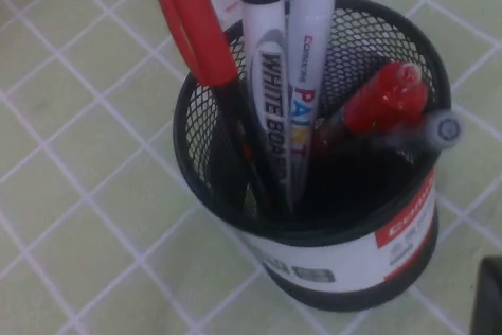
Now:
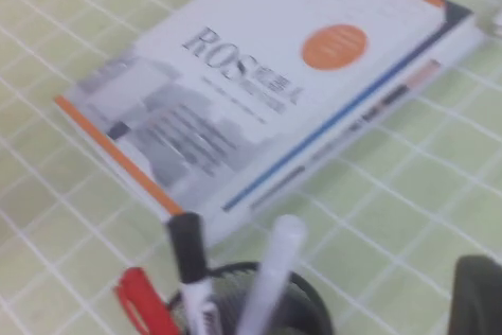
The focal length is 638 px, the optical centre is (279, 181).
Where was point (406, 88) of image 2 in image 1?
out of view
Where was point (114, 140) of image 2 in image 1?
out of view
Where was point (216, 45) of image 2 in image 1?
out of view
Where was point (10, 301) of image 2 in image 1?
[8, 91]
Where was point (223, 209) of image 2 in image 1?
out of view
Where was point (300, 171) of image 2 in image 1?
out of view
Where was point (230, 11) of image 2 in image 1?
out of view
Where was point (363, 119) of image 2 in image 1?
out of view
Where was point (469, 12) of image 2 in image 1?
out of view
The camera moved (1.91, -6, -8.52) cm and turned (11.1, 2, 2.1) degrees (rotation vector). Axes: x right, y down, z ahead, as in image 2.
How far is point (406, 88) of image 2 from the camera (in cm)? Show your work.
Match in image 1: out of view, so can't triangulate
Estimated depth ~ 49.6 cm
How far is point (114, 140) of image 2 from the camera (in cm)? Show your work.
Match in image 1: out of view, so can't triangulate
Estimated depth ~ 48.3 cm
